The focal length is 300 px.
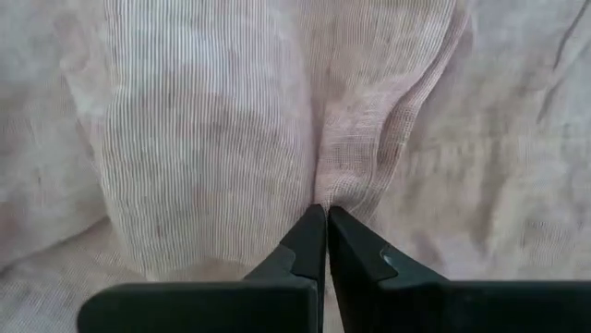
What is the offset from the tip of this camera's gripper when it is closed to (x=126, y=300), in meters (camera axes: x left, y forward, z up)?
(0.031, -0.074, 0.003)

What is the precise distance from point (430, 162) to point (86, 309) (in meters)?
0.124

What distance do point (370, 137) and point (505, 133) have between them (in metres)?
0.067

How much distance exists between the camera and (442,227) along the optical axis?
5.05 inches

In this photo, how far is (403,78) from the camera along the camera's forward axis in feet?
0.365

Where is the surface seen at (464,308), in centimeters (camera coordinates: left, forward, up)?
(-2.0, 3.6, -1.7)

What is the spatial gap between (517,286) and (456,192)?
0.335 feet

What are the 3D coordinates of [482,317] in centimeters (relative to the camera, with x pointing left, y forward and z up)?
(-2.2, 3.6, -1.8)

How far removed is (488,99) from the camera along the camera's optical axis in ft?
0.420

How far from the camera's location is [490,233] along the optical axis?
130 millimetres

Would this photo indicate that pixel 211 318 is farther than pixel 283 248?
No

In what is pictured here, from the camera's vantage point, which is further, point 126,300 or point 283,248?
point 283,248

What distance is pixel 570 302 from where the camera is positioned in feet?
0.116

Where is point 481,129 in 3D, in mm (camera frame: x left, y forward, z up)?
(-79, 128, 17)

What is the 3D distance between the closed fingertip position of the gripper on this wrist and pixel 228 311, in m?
0.076

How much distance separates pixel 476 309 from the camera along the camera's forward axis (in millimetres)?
36

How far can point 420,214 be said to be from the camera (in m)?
0.128

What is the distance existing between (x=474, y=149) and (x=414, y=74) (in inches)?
1.78

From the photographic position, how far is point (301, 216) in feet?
0.316

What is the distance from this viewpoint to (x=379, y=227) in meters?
0.123
